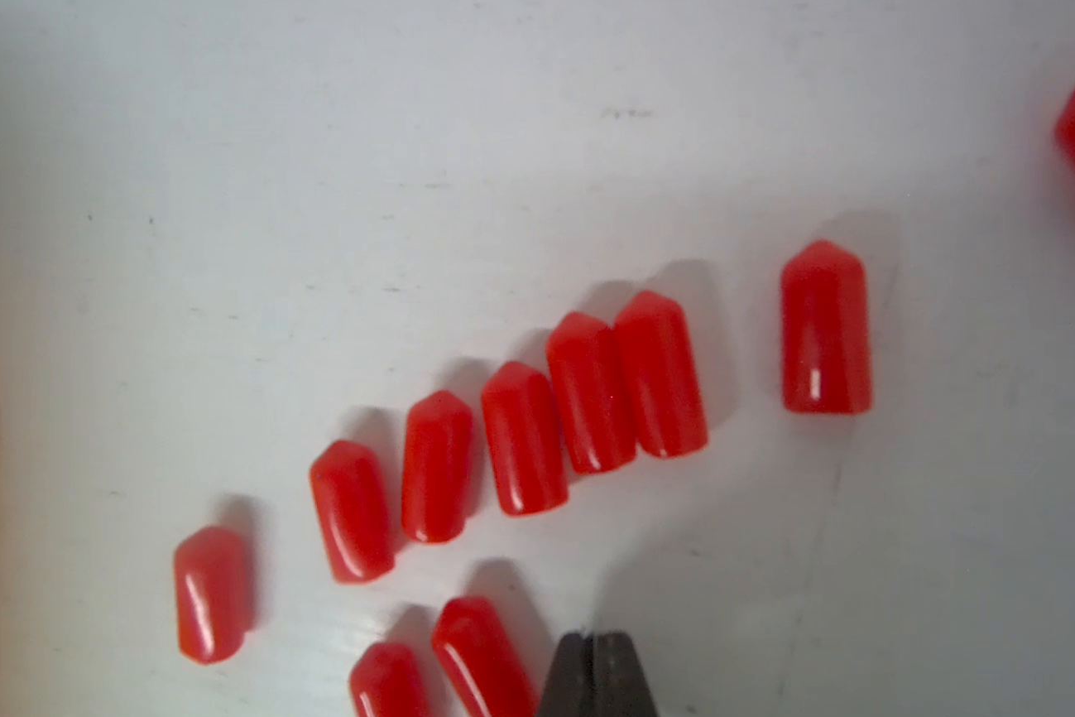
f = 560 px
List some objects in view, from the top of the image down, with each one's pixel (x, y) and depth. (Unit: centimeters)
1. red plastic cap: [654, 341], 8.7 cm
2. red plastic cap: [827, 368], 8.1 cm
3. red plastic cap: [589, 385], 8.9 cm
4. red plastic cap: [522, 432], 9.2 cm
5. red plastic cap: [438, 455], 9.5 cm
6. red plastic cap: [348, 495], 9.9 cm
7. red plastic cap: [213, 567], 10.7 cm

